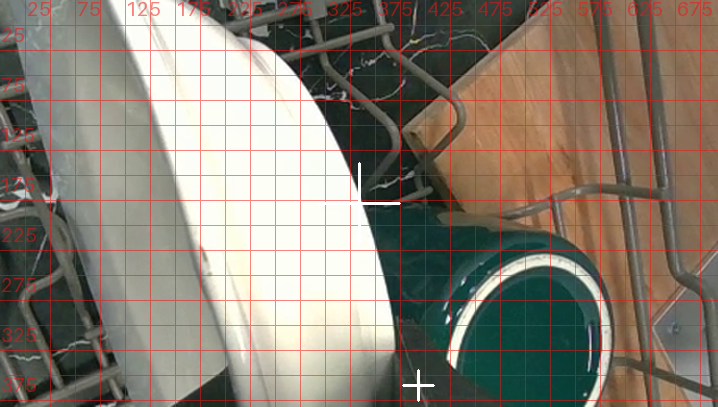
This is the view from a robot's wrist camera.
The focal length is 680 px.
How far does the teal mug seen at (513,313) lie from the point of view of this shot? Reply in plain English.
Its depth is about 21.2 centimetres.
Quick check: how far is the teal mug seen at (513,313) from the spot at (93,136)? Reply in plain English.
About 13.3 centimetres apart.
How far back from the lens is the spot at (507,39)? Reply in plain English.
It's about 30.7 centimetres away.
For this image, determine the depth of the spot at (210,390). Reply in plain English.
Close to 9.7 centimetres.
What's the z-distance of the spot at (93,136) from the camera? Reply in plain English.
Roughly 16.2 centimetres from the viewpoint.
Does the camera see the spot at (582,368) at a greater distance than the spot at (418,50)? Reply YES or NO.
NO
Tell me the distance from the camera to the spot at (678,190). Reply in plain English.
Roughly 36.0 centimetres from the viewpoint.
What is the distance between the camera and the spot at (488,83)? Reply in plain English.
Estimated at 29.5 centimetres.
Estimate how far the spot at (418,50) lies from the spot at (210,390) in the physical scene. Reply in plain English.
Somewhere around 22.0 centimetres.
